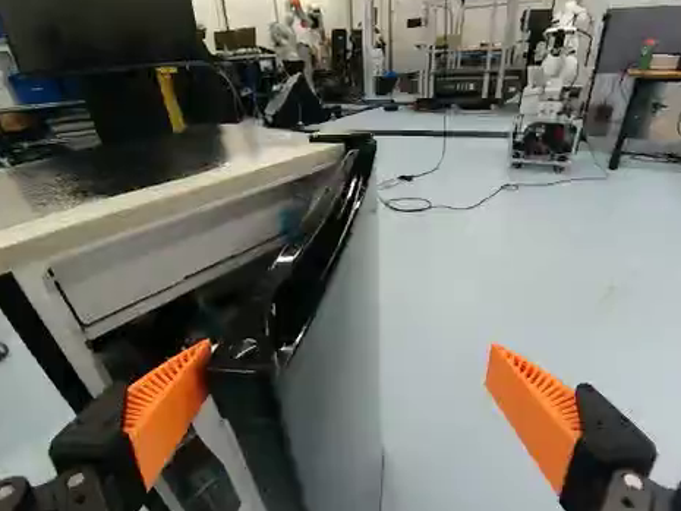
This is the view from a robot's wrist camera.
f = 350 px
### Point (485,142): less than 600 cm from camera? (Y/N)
Y.

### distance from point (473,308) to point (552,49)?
Around 208.2 cm.

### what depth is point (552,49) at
Around 235.4 cm.

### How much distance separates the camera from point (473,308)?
Around 140.1 cm.

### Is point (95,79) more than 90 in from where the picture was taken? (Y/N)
Y.

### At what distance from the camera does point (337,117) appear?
Around 619.5 cm.

